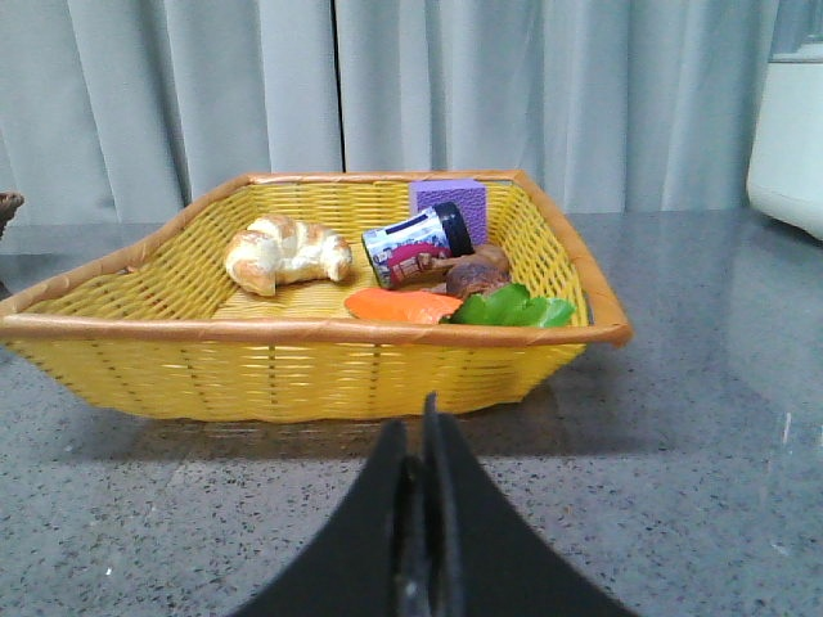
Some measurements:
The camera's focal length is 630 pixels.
**Question:** Between saying the croissant is on the photo's right and saying it is on the photo's left, which is the mistake, the first or the second?
**Answer:** the first

**Question:** Which side of centre would the croissant appear on in a copy of this photo wrongly mirrored left-to-right once, right or left?
**Answer:** right

